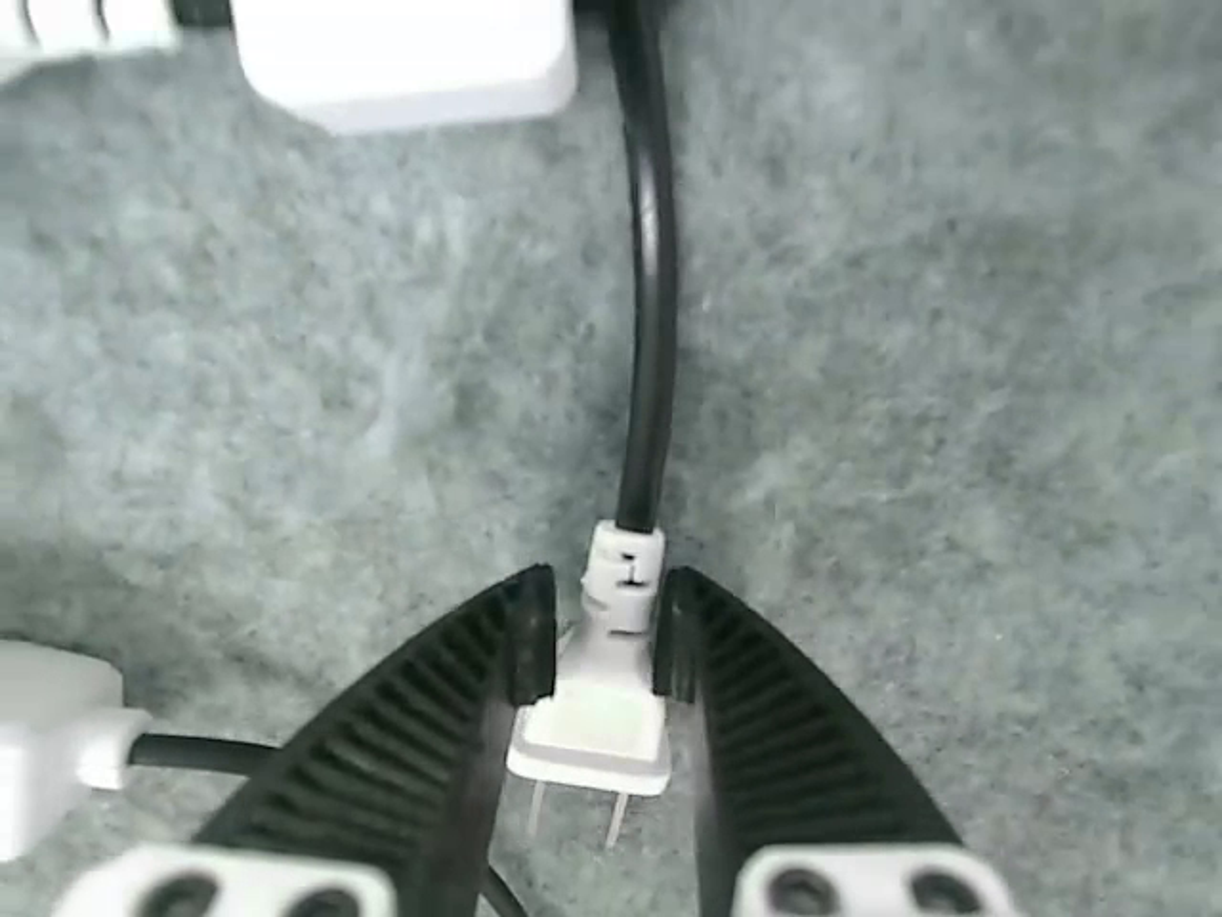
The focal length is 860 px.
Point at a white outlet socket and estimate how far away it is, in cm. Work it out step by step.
Location: (403, 54)
Endpoints: (243, 67), (575, 67)
Size in pixels = 575 - 243 = 332 px
Real size ≈ 3.1 cm
Distance from the camera = focal length · real size / size in pixels = 860 · 3.1 / 332 = 8.0 cm
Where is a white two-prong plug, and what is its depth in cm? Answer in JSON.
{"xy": [596, 702], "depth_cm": 12.2}
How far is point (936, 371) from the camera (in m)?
0.115
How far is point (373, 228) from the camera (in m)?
0.108
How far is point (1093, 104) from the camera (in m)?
0.103
